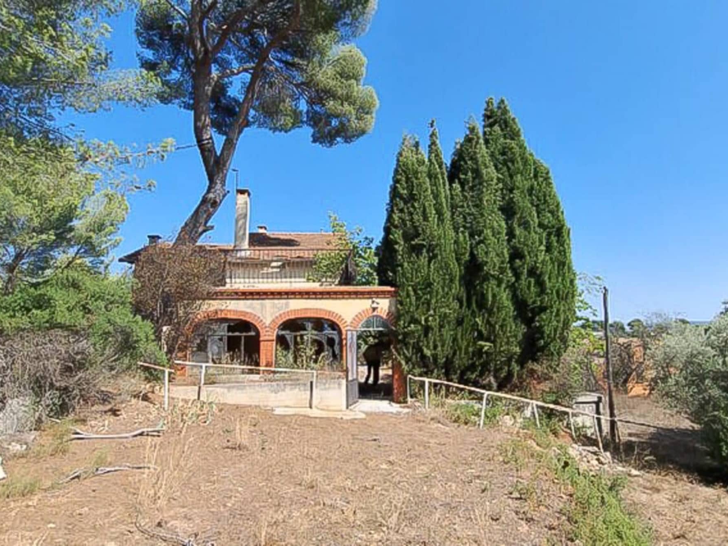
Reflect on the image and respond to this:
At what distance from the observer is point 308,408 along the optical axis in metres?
13.0

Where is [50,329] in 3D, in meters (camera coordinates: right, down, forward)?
(-5.52, 0.99, 9.16)

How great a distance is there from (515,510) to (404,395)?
30.9 feet

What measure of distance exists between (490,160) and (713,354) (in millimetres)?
8438

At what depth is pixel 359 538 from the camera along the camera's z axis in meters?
4.89

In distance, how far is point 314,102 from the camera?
19784mm

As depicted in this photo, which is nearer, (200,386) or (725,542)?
(725,542)

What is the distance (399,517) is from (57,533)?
3219mm

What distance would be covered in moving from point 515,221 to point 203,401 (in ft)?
34.6

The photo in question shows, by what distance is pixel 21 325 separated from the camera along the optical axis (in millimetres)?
8965

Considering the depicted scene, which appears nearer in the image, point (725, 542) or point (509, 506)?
point (509, 506)

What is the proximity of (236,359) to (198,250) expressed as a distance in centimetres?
376

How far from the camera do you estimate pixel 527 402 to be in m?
13.2

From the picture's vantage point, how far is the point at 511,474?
7.46 metres

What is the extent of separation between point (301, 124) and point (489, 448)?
15.0 metres

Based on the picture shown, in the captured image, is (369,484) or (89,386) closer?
(369,484)

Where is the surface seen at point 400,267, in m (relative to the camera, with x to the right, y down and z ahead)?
(1.14, -0.18, 15.68)

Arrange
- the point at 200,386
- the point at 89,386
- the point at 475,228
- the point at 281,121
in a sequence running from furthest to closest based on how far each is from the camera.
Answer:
the point at 281,121
the point at 475,228
the point at 200,386
the point at 89,386

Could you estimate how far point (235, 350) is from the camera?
16.7 metres

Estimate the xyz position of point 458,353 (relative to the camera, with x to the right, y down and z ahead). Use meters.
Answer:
(2.87, 2.44, 15.26)

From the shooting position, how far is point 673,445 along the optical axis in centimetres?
1546

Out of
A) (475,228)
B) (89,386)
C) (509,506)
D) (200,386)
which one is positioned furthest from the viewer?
(475,228)

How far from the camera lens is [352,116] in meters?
19.3
